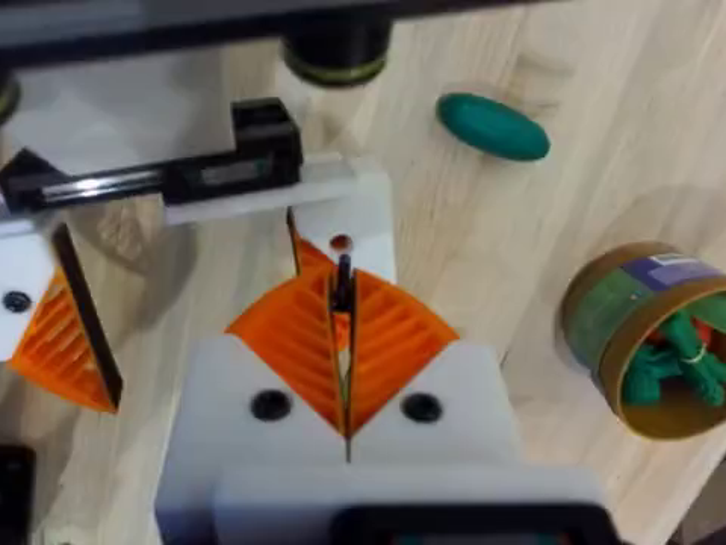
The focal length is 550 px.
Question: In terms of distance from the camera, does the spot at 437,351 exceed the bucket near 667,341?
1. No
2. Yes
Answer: 1

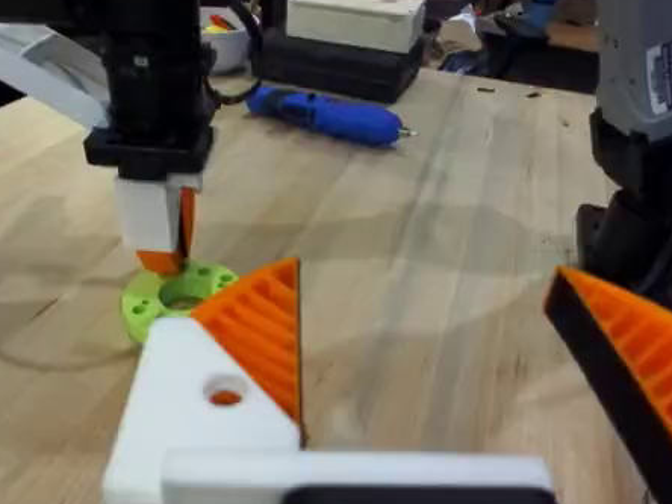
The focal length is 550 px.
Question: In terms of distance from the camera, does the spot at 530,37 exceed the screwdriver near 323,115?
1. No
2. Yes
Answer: 2

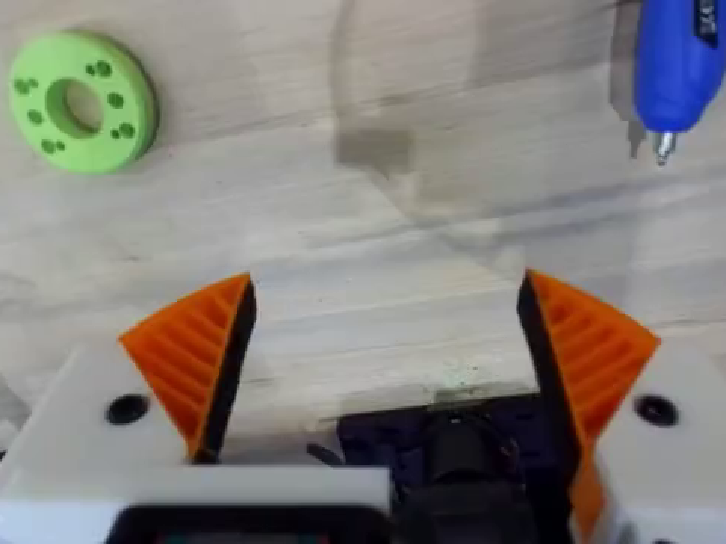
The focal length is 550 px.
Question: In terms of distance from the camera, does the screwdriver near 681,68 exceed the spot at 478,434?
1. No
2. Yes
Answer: 1

